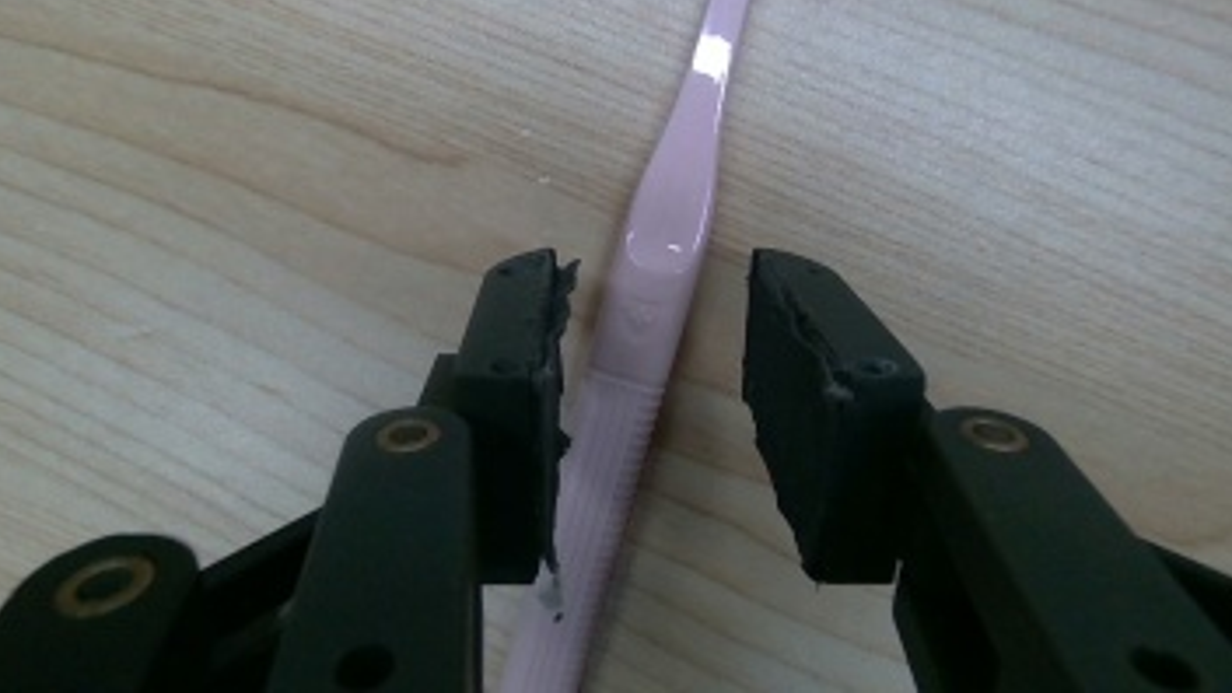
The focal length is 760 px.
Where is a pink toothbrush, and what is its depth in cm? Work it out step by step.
Position in the image: (677, 225)
Opposite edges: (614, 261), (695, 283)
Size in pixels = sqrt((695 - 614)**2 + (283 - 261)**2) = 84 px
Real size ~ 1.3 cm
Distance = focal length * real size / size in pixels = 760 * 1.3 / 84 = 11.8 cm
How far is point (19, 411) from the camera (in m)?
0.14
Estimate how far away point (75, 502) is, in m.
0.14
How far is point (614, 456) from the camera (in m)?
0.12
